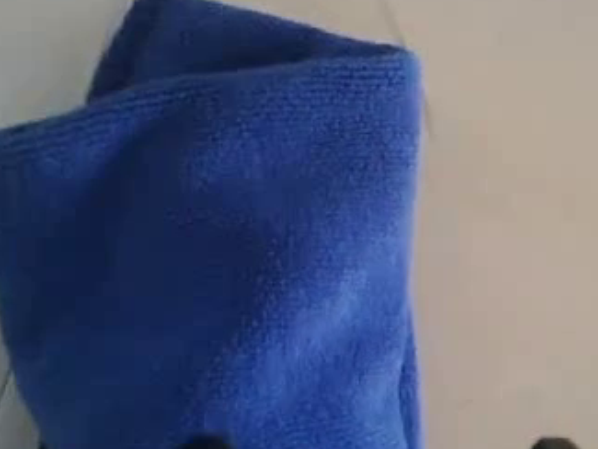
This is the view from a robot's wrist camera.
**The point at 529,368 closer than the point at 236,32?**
Nope

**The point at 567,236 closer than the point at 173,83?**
Nope

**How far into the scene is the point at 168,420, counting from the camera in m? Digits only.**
0.143

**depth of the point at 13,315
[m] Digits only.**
0.151

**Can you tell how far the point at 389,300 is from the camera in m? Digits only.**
0.162

